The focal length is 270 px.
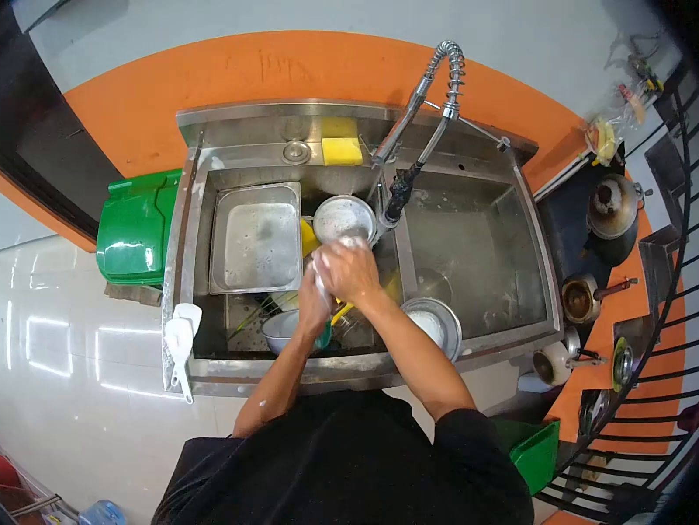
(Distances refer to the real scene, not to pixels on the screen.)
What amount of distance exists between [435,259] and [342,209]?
37.5 centimetres

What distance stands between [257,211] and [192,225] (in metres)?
0.254

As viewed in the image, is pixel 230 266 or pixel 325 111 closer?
pixel 325 111

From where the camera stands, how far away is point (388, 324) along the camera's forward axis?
42.2cm

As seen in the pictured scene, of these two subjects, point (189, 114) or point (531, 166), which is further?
point (531, 166)

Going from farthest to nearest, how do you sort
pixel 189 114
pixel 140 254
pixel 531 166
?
pixel 531 166
pixel 140 254
pixel 189 114

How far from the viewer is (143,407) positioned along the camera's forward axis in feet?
3.284

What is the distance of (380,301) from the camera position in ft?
1.431

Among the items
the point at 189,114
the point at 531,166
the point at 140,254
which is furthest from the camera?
the point at 531,166

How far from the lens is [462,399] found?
1.107 ft

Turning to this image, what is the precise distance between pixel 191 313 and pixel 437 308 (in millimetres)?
566

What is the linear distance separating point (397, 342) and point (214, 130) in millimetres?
737

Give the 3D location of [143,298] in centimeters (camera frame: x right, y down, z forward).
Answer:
(-124.3, 21.5, 125.8)

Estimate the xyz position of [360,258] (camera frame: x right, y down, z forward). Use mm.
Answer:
(18, -6, 442)

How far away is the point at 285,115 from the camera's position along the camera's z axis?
0.654 metres

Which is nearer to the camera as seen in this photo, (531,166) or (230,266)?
(230,266)

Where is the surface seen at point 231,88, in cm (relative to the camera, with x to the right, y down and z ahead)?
(-28.5, -44.2, 52.2)

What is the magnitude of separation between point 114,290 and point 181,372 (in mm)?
1283

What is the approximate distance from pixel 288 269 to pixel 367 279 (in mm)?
415

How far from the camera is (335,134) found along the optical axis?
28.18 inches

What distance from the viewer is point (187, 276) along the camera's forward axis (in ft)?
1.833

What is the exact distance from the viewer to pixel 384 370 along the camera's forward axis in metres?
0.587

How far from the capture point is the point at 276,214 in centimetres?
83.2
